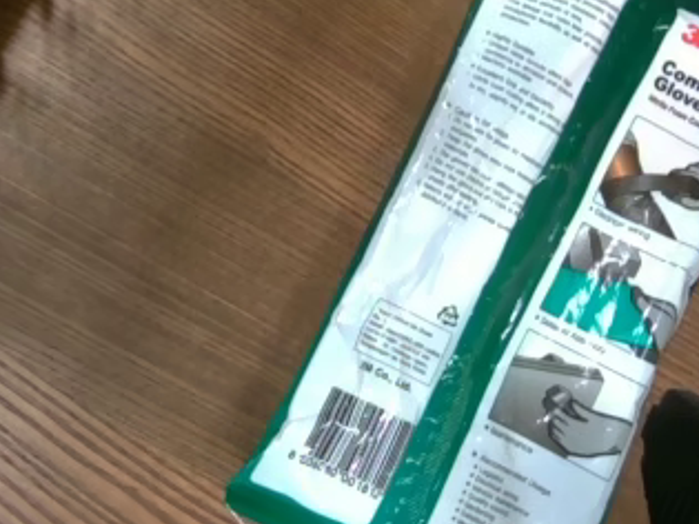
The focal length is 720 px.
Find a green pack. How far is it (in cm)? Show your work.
Pixel: (431, 469)
Opposite edges: (397, 174), (679, 316)
Apparent size = √((679 - 397)² + (316 - 174)²) = 316 px
Physical size ≈ 12.1 cm
Distance = focal length × physical size / apparent size = 720 × 12.1 / 316 = 27.6 cm
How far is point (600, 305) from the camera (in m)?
0.278
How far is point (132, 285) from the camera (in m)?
0.286
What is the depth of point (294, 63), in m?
0.293
